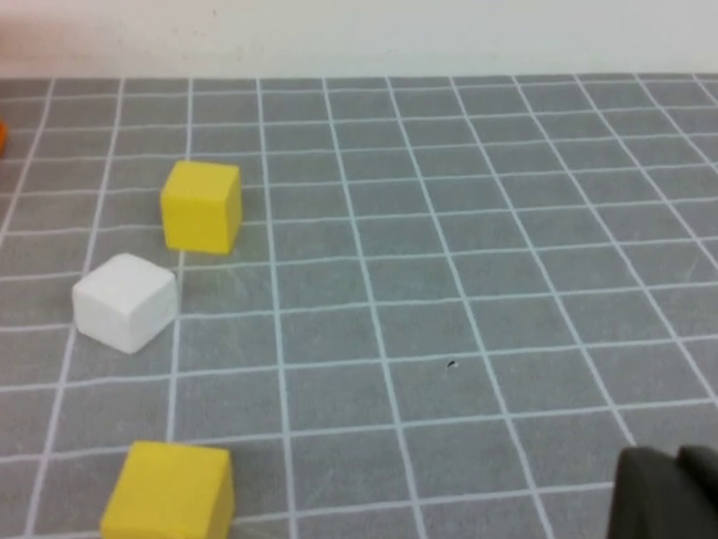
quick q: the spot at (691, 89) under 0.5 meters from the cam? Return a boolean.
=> false
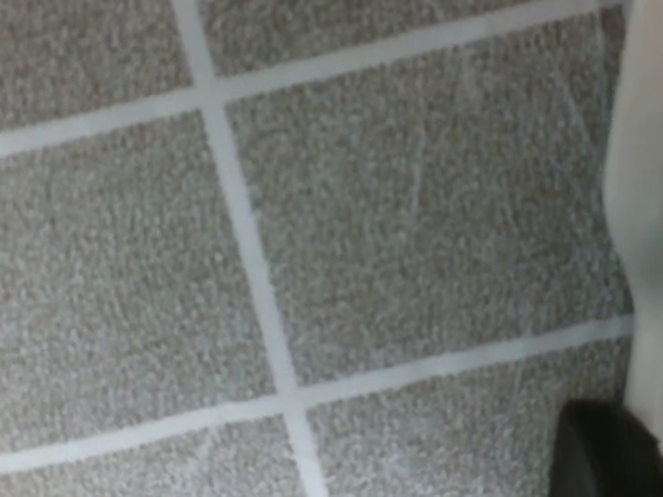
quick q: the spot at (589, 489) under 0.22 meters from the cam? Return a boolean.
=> true
